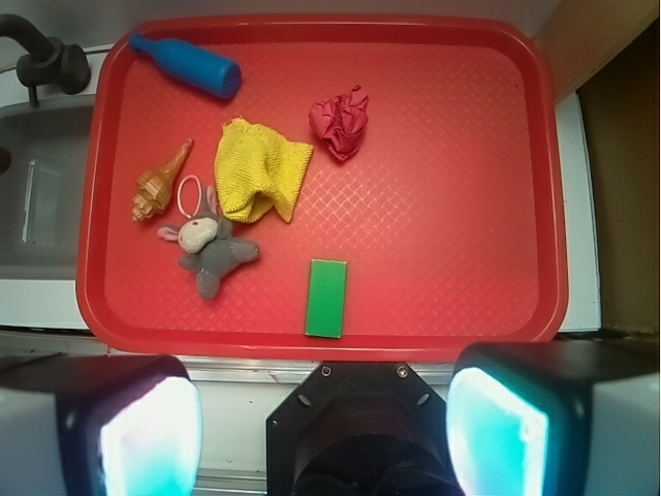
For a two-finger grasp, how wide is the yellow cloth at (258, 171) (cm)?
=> 7 cm
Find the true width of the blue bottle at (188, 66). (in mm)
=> 32 mm
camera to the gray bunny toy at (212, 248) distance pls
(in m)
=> 0.27 m
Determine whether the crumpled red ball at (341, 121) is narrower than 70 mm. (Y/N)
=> Y
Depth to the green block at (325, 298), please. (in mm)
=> 277 mm
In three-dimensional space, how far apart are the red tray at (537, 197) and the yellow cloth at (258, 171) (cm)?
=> 24 cm
